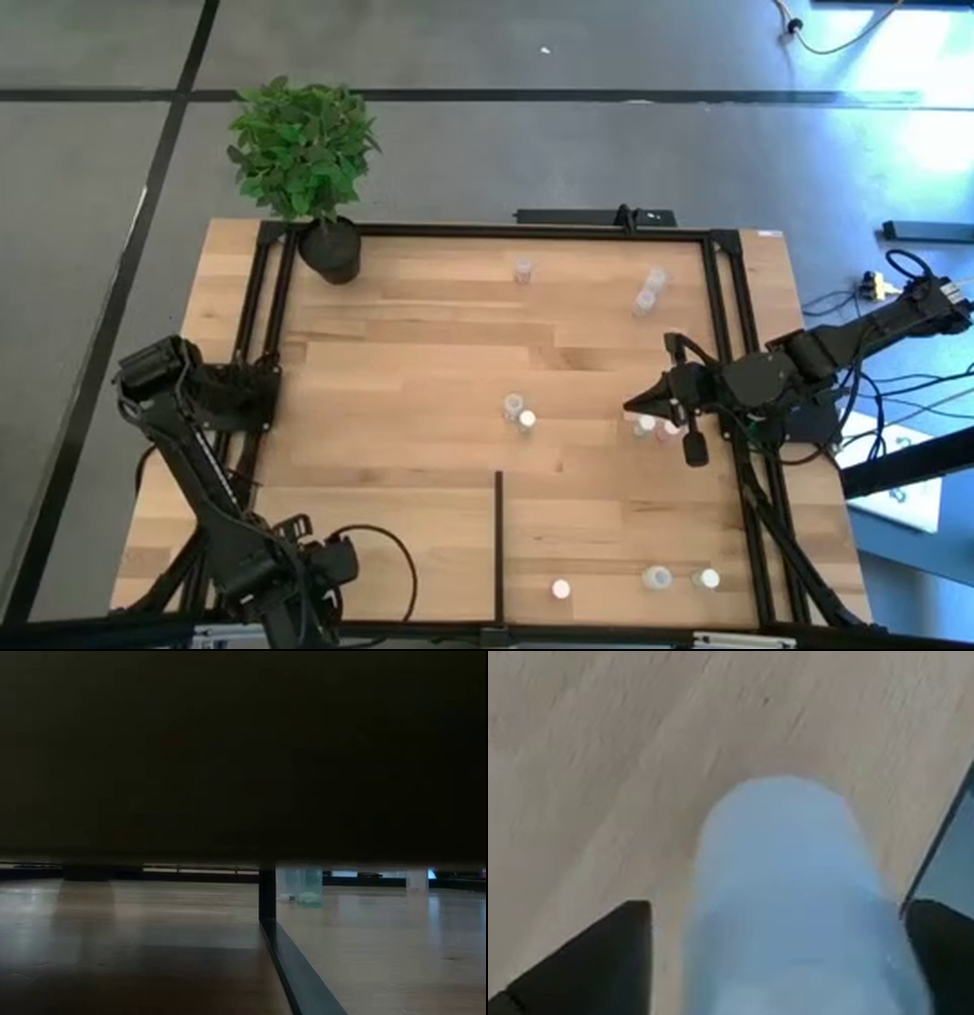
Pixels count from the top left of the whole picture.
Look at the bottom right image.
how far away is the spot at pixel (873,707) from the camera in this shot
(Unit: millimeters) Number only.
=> 142
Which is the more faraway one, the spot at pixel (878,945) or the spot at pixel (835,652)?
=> spot at pixel (835,652)
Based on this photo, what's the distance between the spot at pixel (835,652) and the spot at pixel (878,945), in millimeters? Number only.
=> 65
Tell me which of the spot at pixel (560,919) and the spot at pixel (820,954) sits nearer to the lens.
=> spot at pixel (820,954)
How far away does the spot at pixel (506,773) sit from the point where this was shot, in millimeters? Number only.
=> 136
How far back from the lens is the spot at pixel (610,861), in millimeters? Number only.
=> 145
